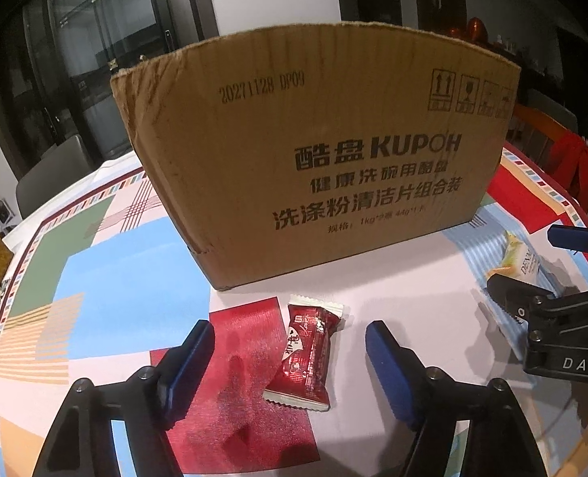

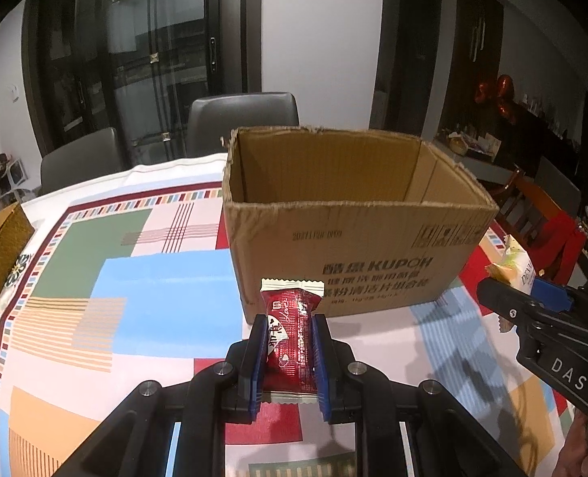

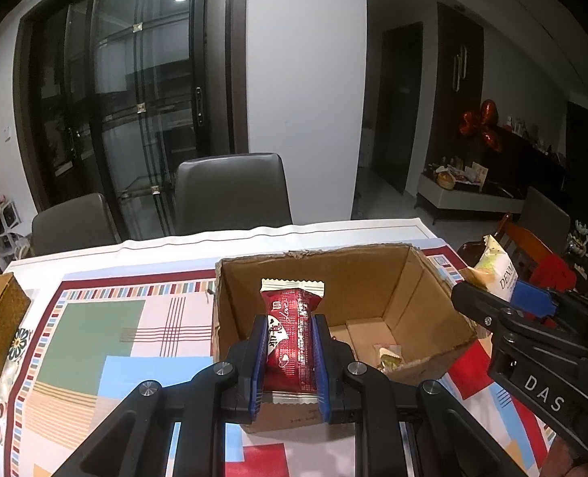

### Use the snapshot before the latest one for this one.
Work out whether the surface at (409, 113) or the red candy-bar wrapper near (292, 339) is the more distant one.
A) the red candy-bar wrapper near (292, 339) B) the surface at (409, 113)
B)

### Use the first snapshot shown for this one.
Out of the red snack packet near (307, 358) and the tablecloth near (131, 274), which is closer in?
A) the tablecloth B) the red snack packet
B)

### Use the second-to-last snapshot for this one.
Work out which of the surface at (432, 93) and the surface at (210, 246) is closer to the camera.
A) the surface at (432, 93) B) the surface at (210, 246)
B)

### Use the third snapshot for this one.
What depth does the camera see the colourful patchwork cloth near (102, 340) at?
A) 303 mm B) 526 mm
A)

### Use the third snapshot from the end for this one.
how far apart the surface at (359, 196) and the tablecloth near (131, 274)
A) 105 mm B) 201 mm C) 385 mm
B)

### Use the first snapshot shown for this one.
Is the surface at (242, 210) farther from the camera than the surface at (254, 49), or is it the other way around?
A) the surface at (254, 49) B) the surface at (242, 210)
B)

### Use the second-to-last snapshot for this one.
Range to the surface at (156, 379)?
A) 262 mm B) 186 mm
B)

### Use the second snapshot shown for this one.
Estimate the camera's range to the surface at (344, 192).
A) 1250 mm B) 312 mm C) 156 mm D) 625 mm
B)

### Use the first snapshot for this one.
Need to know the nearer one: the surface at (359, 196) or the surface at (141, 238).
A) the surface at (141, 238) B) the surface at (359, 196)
B)

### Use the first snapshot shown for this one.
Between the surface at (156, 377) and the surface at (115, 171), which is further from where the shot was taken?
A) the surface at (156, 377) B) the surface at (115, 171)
B)

